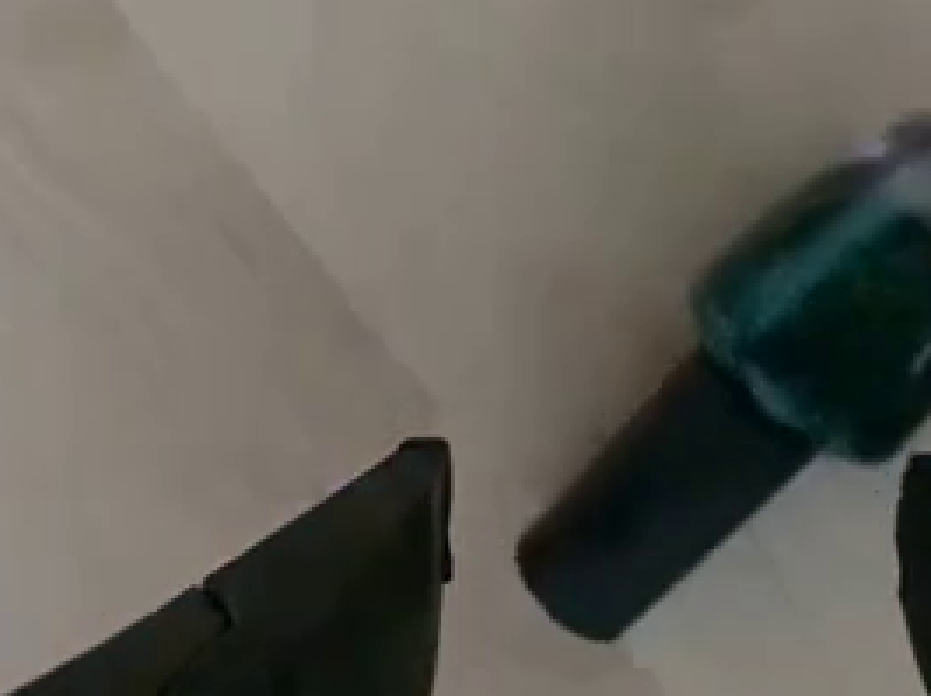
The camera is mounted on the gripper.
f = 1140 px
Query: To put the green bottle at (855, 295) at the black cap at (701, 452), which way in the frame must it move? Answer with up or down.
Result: down
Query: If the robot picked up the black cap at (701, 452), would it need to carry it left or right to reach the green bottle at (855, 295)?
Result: right
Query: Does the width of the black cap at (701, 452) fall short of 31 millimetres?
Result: yes
